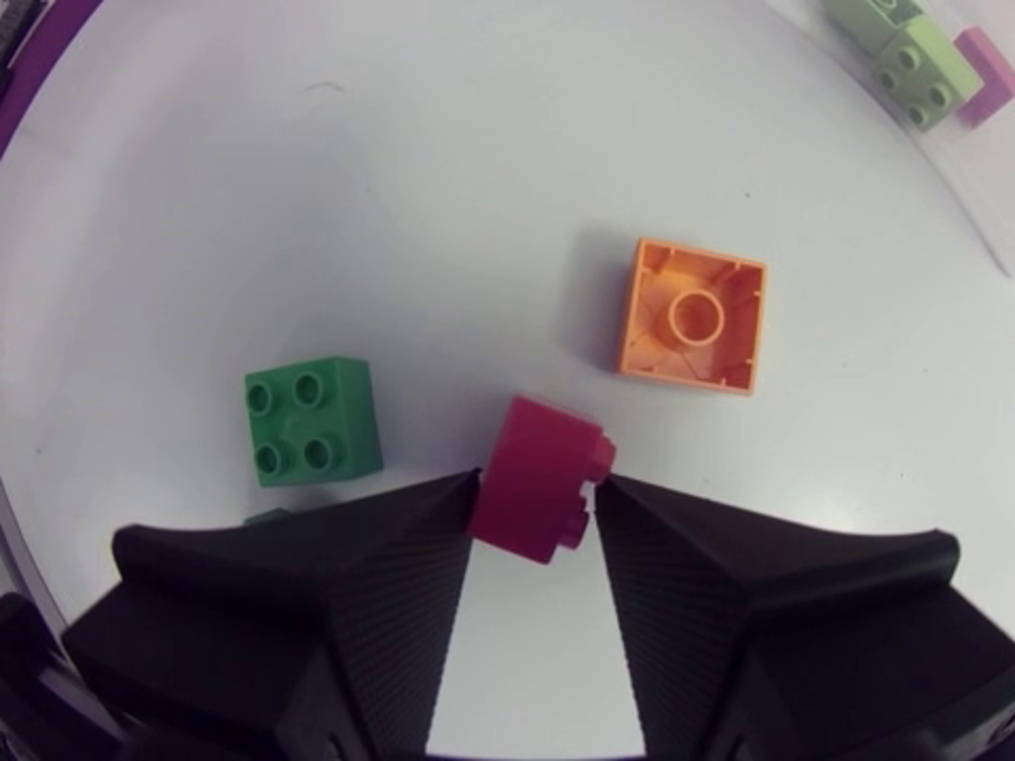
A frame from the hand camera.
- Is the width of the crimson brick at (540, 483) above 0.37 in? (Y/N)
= Y
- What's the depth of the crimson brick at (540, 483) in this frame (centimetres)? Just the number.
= 9.7
